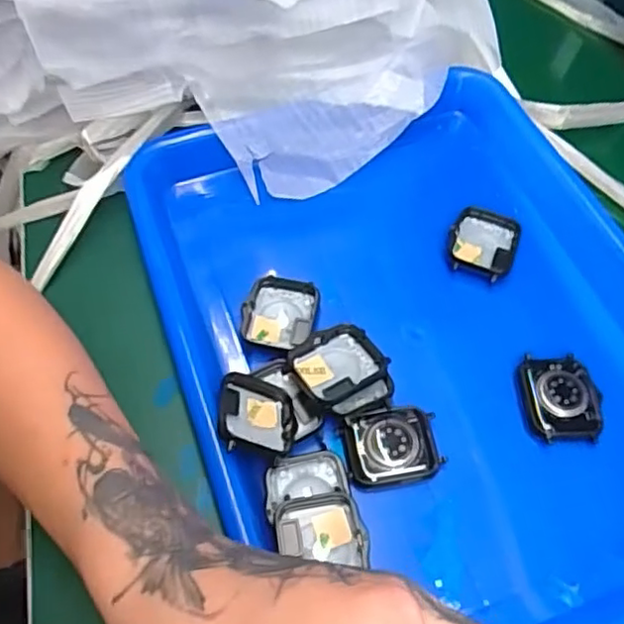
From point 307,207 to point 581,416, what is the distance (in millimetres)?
239

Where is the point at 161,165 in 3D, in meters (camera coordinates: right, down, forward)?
(-0.090, -0.088, 0.379)

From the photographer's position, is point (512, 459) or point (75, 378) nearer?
point (75, 378)

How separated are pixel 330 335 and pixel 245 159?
0.429 feet

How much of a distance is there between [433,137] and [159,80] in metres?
0.183

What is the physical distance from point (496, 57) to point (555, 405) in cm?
24.1

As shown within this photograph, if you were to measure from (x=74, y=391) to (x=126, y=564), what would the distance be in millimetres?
78

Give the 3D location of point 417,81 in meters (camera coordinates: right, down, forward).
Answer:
(0.065, -0.142, 0.389)

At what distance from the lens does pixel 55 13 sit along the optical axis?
1.060ft

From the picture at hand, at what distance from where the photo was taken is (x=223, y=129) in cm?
38.8

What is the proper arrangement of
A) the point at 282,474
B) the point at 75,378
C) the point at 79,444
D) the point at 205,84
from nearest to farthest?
the point at 79,444 → the point at 75,378 → the point at 282,474 → the point at 205,84

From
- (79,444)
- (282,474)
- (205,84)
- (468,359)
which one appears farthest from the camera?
(205,84)

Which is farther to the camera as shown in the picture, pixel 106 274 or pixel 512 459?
pixel 106 274

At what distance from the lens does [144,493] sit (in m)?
0.218

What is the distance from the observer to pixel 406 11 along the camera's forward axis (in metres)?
0.377

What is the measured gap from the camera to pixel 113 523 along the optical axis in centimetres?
20.5

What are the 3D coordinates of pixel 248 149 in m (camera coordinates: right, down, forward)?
(-0.039, -0.099, 0.385)

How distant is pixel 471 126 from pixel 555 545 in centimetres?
26.4

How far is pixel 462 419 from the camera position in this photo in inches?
12.61

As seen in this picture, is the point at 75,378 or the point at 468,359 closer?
the point at 75,378

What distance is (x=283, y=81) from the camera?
0.396 m

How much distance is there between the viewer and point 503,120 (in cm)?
40.7

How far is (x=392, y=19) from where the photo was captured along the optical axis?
0.375m
